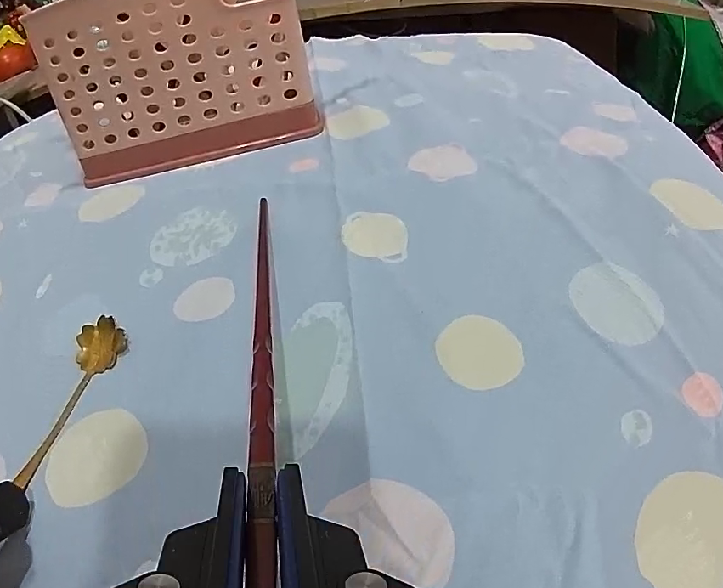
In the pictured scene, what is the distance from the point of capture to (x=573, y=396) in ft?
0.593

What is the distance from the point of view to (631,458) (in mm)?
159

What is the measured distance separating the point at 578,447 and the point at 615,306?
73mm

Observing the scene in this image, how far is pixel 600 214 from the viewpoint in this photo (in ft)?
0.851

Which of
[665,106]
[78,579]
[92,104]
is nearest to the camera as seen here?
[78,579]

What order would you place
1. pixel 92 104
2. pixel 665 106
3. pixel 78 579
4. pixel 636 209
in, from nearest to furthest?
pixel 78 579
pixel 636 209
pixel 92 104
pixel 665 106

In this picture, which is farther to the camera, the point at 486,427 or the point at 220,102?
the point at 220,102

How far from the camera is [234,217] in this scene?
0.289 metres

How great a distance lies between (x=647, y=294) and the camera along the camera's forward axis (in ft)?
0.701

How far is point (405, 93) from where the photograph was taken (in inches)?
15.90

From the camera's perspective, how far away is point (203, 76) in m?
0.327

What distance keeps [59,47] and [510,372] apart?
0.336m

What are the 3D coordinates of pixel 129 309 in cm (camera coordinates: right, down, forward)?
(-11.3, 0.6, 24.2)

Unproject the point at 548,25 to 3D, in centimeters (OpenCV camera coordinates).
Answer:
(31.2, -42.6, 72.5)

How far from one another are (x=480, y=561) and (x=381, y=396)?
0.071 metres

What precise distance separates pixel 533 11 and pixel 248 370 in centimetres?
75.5

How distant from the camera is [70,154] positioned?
1.352 feet

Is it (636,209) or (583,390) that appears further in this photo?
(636,209)

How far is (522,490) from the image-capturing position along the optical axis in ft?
0.515

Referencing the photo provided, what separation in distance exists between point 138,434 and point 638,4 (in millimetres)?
815

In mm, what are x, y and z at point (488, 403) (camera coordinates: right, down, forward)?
(46, 38, 183)

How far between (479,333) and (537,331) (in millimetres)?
24
